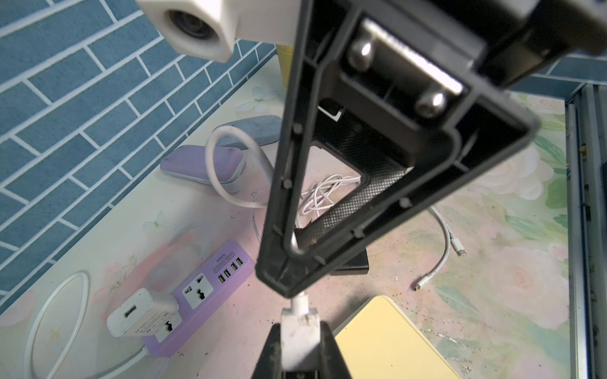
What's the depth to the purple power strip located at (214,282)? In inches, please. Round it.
around 11 in
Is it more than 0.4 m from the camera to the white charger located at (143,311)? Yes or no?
no
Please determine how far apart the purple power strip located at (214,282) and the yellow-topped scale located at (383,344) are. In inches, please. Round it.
around 9 in
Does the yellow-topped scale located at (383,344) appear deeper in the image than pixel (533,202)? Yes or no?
no
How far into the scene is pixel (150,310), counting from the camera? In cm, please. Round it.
around 23 cm
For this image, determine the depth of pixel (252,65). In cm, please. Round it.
around 64 cm
